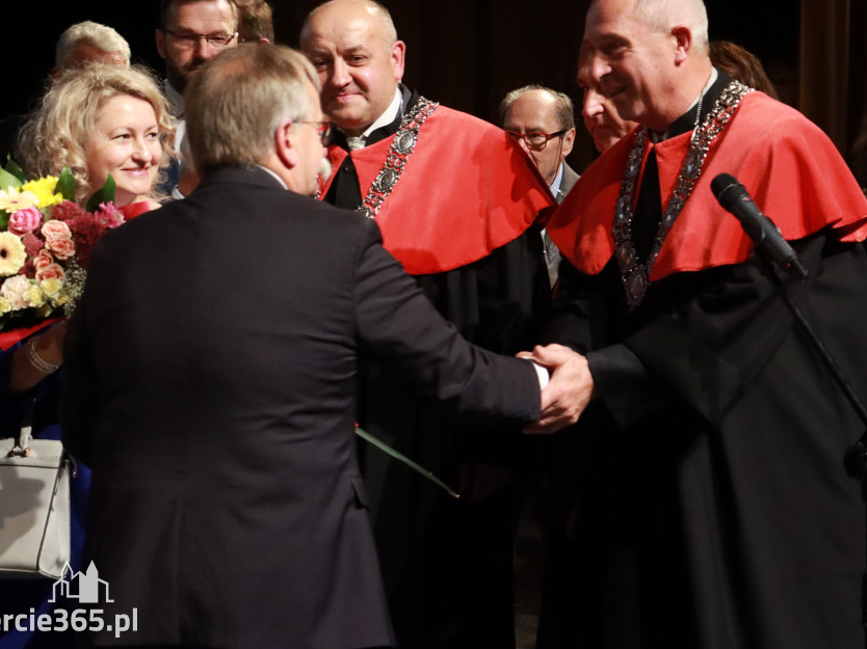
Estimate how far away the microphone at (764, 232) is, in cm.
448.8
